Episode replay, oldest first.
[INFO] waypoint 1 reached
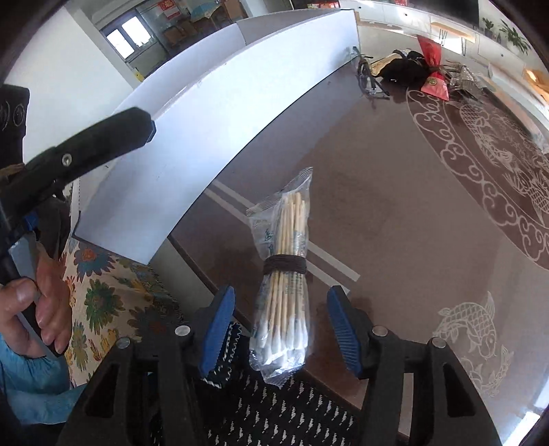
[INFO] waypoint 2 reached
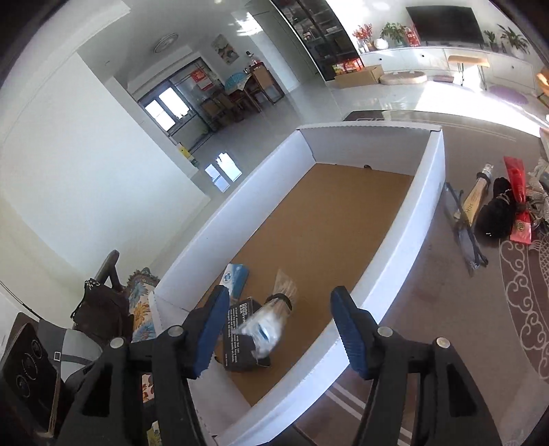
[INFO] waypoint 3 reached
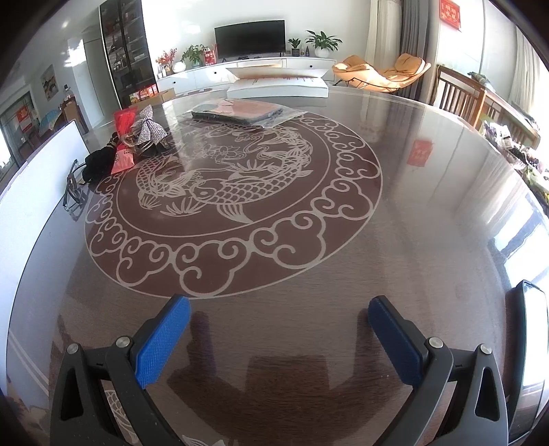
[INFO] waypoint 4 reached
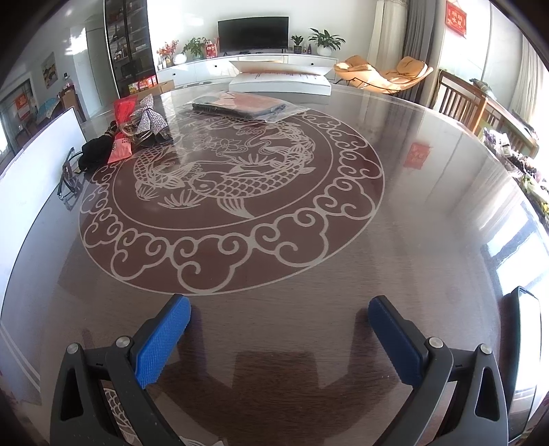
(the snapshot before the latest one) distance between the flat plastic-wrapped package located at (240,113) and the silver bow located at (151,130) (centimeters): 13.3
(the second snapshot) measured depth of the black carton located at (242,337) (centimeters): 27.0
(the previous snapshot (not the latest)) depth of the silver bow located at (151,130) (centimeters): 21.1
